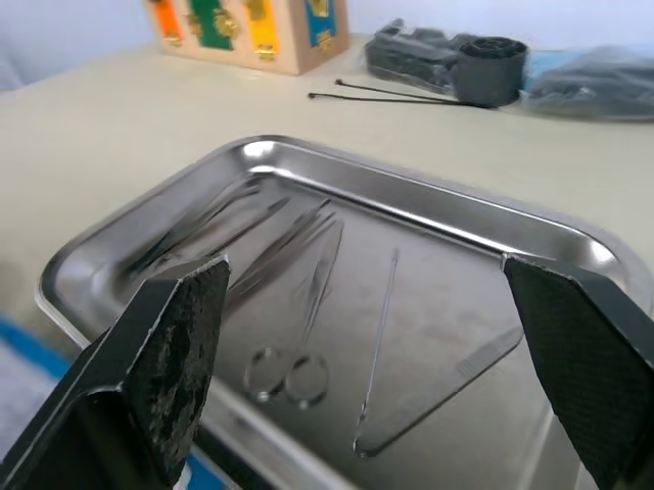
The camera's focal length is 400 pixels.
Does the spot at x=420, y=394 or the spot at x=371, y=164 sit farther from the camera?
the spot at x=371, y=164
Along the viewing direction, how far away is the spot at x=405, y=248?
0.260 meters
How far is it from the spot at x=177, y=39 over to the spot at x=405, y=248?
0.545 meters
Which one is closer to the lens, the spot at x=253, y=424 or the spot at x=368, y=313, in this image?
the spot at x=253, y=424
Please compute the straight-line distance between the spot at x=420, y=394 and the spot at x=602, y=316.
0.131 meters
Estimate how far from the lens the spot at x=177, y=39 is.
0.609 meters
